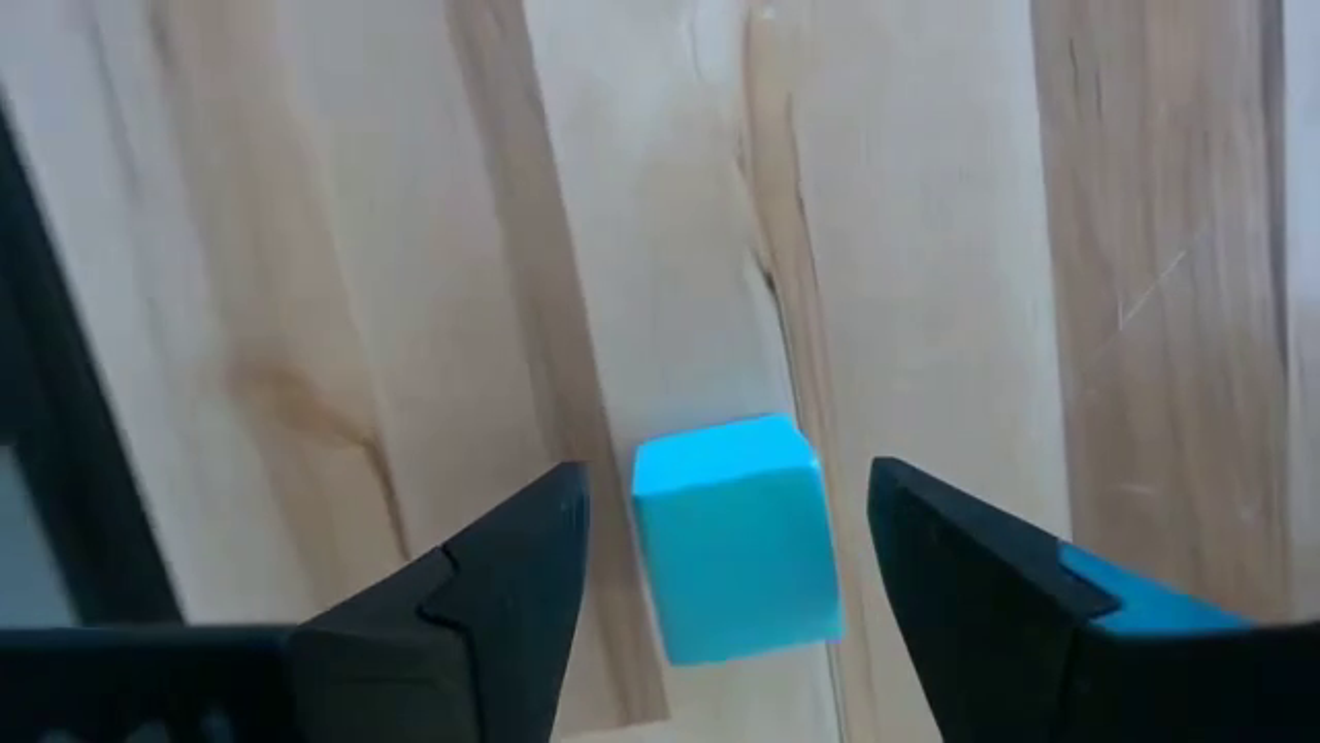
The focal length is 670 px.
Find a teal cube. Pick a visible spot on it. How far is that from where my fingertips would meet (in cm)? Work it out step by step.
Where the fingertips would meet: pixel (737, 487), depth: about 10.9 cm
Teal cube: pixel (735, 539), depth: about 10.3 cm
Ahead = object depth - fingertip depth = 10.3 - 10.9 = -0.6 cm
Right of the fingertips: about -0.1 cm
Down from the fingertips: about 0.7 cm
Total distance = sqrt(ahead^2 + right^2 + down^2) = sqrt((-0.6)^2 + (-0.1)^2 + 0.7^2) = 0.9 cm
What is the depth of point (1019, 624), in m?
0.067
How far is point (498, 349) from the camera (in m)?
0.131
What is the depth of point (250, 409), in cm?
13.2
